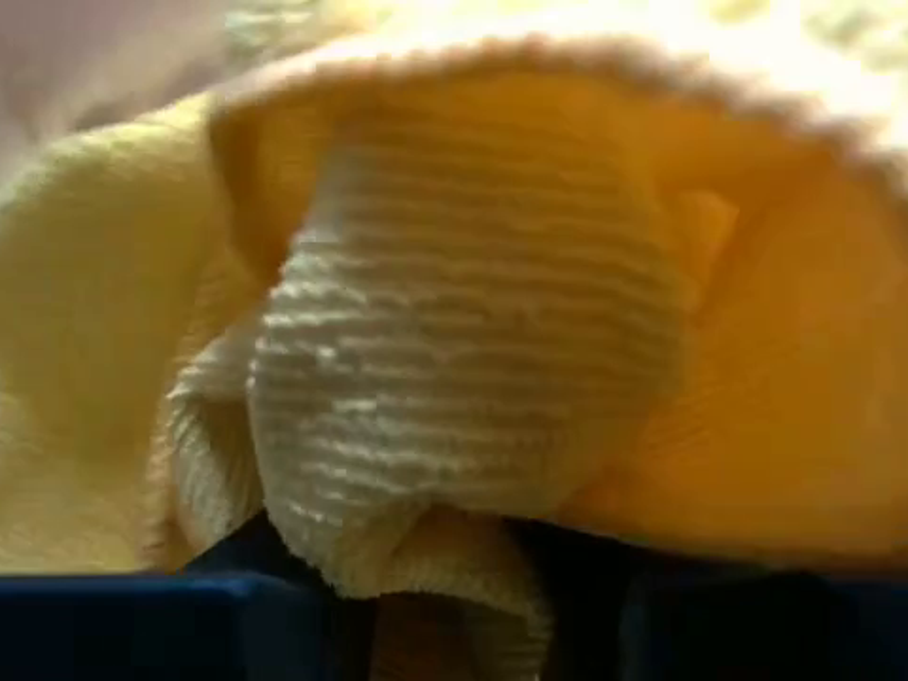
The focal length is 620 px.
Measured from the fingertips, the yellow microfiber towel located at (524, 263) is 54 millimetres away.
